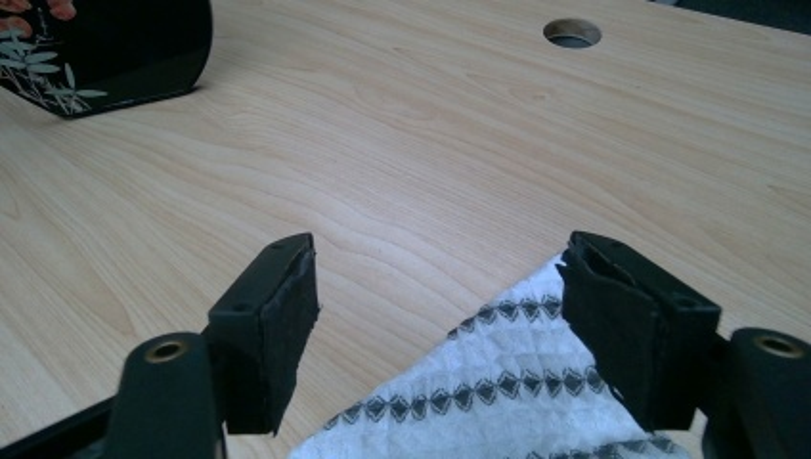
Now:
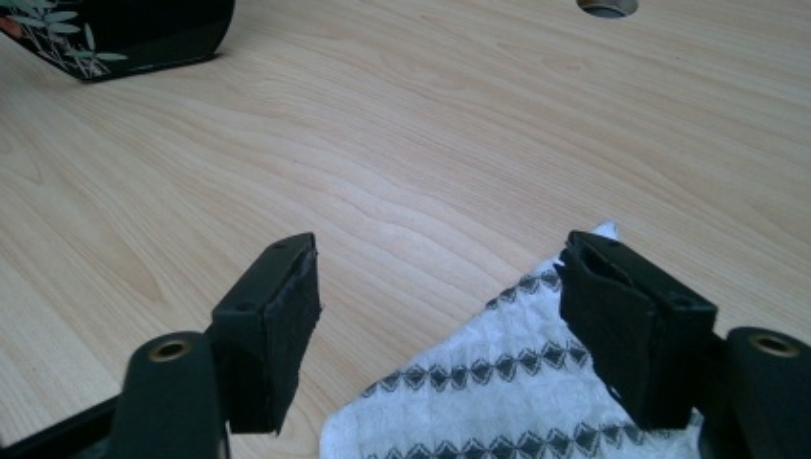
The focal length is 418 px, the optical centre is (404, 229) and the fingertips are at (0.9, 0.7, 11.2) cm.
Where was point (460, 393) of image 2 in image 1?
[420, 422]
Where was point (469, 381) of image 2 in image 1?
[428, 411]
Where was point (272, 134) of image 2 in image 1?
[247, 167]
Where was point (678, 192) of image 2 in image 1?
[636, 218]
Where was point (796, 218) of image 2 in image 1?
[747, 243]
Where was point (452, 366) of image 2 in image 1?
[413, 396]
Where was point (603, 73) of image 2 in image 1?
[567, 102]
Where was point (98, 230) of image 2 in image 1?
[73, 264]
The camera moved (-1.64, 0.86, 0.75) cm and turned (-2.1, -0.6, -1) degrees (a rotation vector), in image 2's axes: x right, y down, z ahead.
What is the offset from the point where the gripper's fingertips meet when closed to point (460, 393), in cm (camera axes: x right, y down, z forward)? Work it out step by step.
In image 1: (420, 422)
Lens distortion: small
Without the rotation = (420, 422) rotated by (2.1, 0.6, 1) degrees = (421, 404)
Disparity in x = 421 - 460 = -39 px
Pixels from centre = 421 - 404 = 17 px
Depth = (focal length * move right - pixels from centre * move ahead) / disparity = (418 * (-1.64) - 17 * 0.75) / (-39) = (-685.52 - 12.75) / (-39) = -698.27 / (-39) = 17.9 cm
Right of the camera = (x - centre x) * depth / focal length = (460 - 404) * 17.9 / 418 = 2.4 cm
Down from the camera = (y - centre y) * depth / focal length = (393 - 229) * 17.9 / 418 = 7.0 cm
From the fingertips = (right, down, depth) - fingertips = (2.4, 7.0, 17.9) - (0.9, 0.7, 11.2) = (1.5, 6.3, 6.7) cm
Between the fingers? no
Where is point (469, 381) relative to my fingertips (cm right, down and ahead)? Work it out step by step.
In image 1: (428, 411)
Lens distortion: small
Without the rotation = (428, 411) rotated by (2.1, 0.6, 1) degrees = (429, 394)
Disparity in x = 429 - 469 = -40 px
Pixels from centre = 429 - 404 = 25 px
Depth = (focal length * move right - pixels from centre * move ahead) / disparity = (418 * (-1.64) - 25 * 0.75) / (-40) = (-685.52 - 18.75) / (-40) = -704.27 / (-40) = 17.6 cm
Right of the camera = (x - centre x) * depth / focal length = (469 - 404) * 17.6 / 418 = 2.7 cm
Down from the camera = (y - centre y) * depth / focal length = (381 - 229) * 17.6 / 418 = 6.4 cm
From the fingertips = (right, down, depth) - fingertips = (2.7, 6.4, 17.6) - (0.9, 0.7, 11.2) = (1.8, 5.7, 6.4) cm
Between the fingers? no
